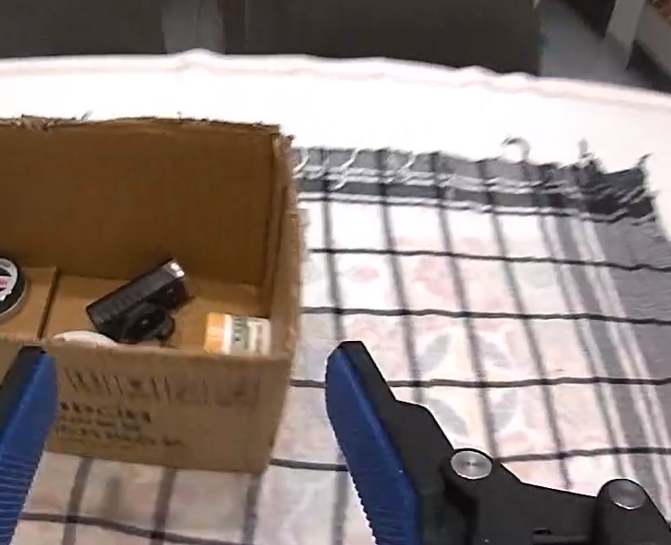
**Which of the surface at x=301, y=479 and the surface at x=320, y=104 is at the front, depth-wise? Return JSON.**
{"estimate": "surface at x=301, y=479"}

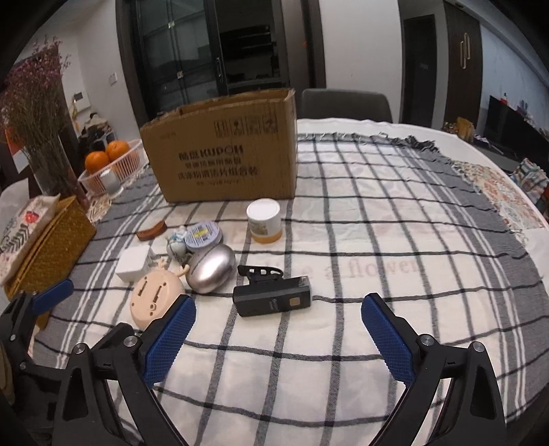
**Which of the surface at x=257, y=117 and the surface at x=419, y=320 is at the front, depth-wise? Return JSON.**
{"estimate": "surface at x=419, y=320"}

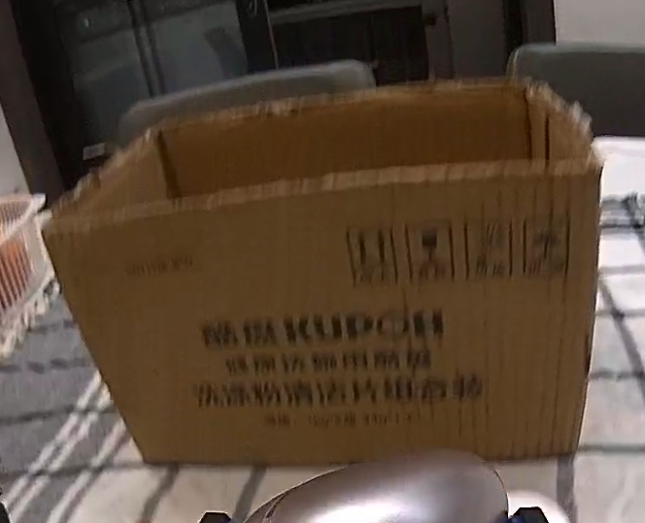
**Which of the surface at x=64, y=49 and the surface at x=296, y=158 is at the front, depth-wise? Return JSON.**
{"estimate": "surface at x=296, y=158"}

